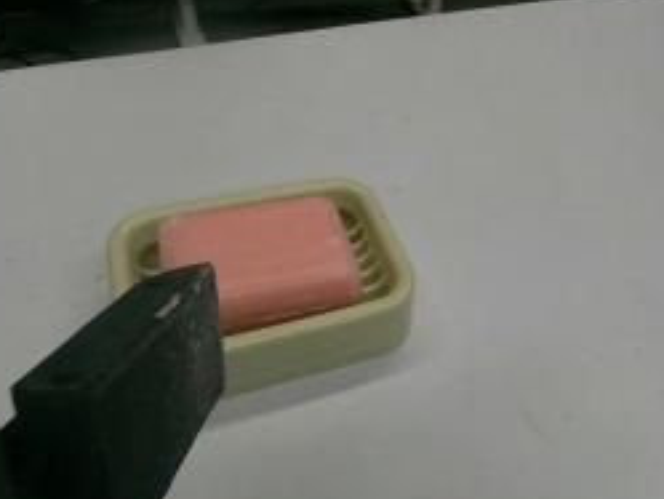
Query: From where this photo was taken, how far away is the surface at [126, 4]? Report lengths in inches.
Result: About 70.0 inches.
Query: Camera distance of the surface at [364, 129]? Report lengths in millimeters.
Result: About 369 millimeters.
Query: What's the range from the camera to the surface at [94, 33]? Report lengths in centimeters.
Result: About 166.4 centimeters.
